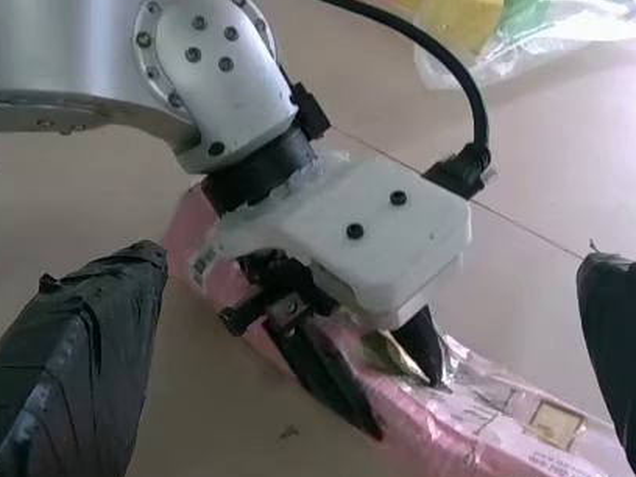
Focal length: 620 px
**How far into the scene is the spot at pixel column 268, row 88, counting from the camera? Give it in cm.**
21.8 cm

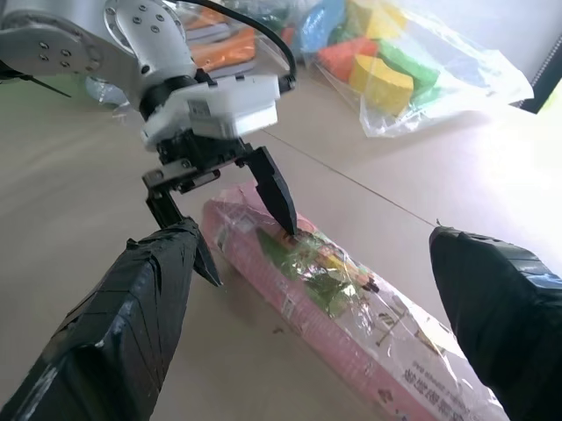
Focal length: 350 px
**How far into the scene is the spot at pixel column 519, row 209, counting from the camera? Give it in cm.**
38.3 cm

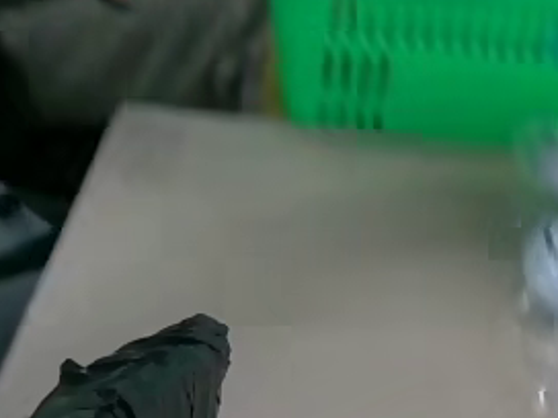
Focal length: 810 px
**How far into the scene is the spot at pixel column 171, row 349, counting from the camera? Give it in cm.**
9.1 cm

